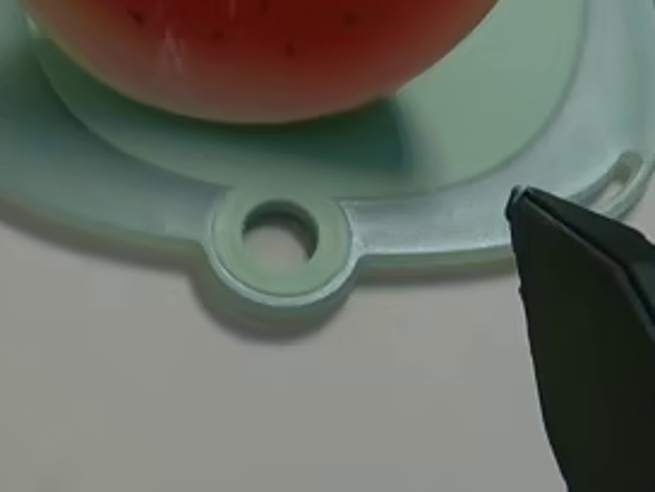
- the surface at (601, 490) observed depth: 4.3 inches
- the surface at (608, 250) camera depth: 4.3 inches
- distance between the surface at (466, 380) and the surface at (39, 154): 4.3 inches
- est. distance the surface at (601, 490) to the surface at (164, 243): 5.0 inches
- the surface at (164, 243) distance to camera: 8.5 inches
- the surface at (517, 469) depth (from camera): 8.0 inches
